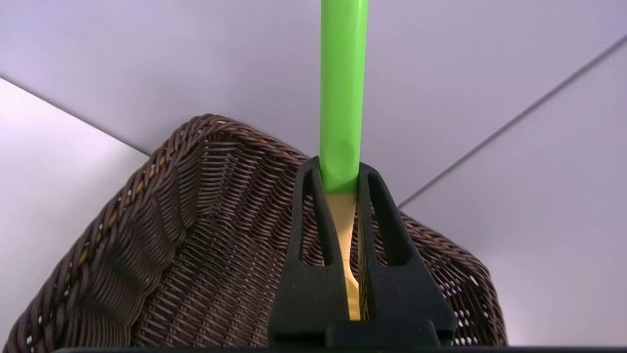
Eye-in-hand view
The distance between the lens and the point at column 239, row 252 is 29.2 centimetres.
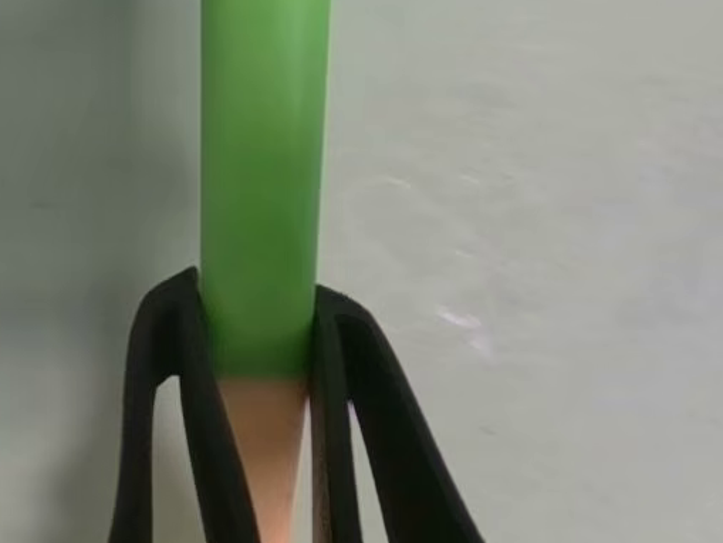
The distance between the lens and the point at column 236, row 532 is 10.1 centimetres.
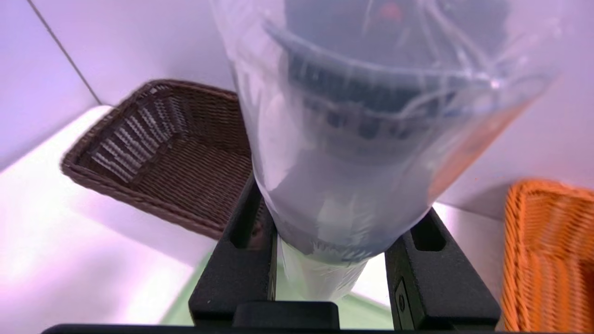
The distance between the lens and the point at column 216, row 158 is 47.5 centimetres.
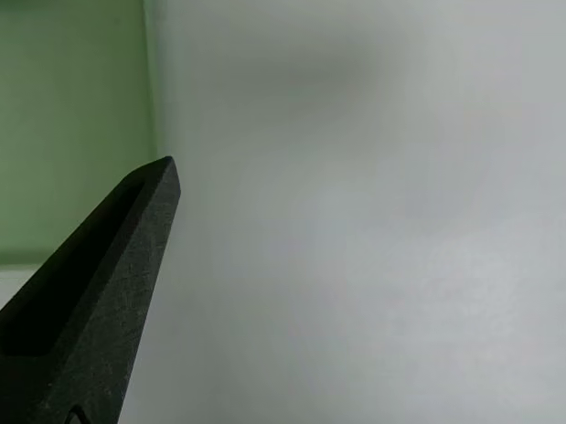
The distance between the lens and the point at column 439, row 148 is 26.9 centimetres.
